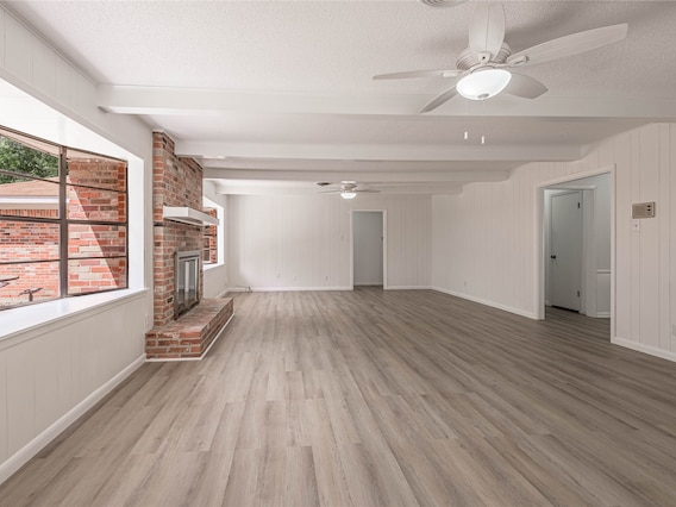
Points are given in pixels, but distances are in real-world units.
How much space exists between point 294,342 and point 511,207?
15.3ft

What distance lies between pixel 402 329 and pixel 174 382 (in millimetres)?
3209

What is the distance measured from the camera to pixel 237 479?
6.22 ft

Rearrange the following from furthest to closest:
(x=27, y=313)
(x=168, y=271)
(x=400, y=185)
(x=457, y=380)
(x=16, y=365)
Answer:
(x=400, y=185), (x=168, y=271), (x=457, y=380), (x=27, y=313), (x=16, y=365)

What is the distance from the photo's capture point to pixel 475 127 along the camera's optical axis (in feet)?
13.7

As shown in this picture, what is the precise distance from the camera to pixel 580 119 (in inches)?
137

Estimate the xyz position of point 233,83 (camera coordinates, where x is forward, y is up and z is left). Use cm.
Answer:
(289, 133, 82)

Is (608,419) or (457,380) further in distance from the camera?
(457,380)

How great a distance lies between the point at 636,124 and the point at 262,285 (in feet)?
25.4

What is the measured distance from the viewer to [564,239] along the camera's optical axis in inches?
281

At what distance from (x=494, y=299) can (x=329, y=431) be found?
582 cm

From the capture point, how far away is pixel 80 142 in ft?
9.81

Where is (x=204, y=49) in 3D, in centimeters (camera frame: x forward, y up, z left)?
(237, 132, 87)

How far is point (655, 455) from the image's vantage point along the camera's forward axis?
7.23 feet

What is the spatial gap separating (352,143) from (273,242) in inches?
208

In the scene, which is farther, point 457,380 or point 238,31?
point 457,380

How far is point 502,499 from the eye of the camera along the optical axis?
1791 mm

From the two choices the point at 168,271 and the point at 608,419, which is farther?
the point at 168,271

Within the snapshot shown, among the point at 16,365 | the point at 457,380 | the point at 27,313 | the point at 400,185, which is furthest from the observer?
the point at 400,185

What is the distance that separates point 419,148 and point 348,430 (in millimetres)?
3665

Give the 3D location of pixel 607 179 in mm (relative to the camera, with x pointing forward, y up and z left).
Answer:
(6395, 1238, -4468)

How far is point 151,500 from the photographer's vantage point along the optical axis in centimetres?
171

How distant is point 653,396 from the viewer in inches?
120
